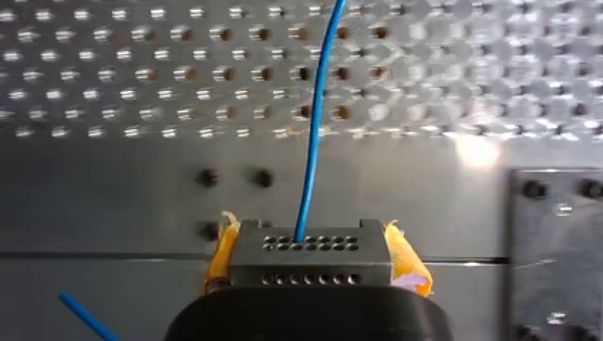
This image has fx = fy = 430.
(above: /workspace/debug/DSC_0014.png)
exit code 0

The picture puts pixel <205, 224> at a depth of 0.234 m.
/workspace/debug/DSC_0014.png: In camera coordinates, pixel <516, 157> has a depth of 0.221 m.
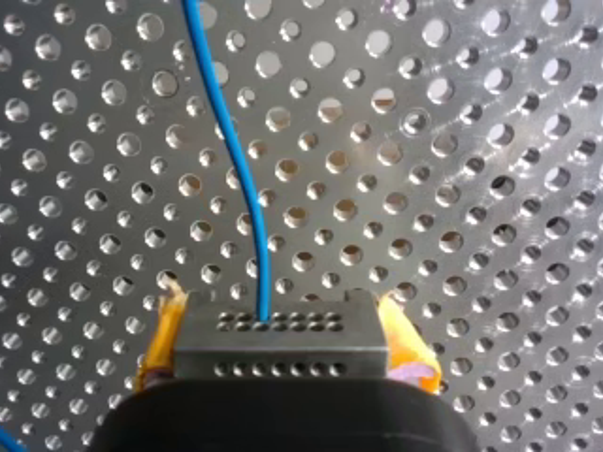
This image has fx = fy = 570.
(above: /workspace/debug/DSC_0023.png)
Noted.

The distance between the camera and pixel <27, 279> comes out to 0.244 m.
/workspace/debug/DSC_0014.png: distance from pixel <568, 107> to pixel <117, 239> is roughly 0.247 m
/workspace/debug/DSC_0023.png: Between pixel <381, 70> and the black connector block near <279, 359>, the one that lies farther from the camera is pixel <381, 70>.
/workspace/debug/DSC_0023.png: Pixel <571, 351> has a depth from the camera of 0.250 m.
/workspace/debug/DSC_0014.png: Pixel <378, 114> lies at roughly 0.221 m from the camera.
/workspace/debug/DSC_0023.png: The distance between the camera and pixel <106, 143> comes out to 0.221 m.
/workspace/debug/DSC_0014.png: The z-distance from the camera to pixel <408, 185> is 0.226 m.
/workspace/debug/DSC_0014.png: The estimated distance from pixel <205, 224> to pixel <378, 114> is 0.110 m.
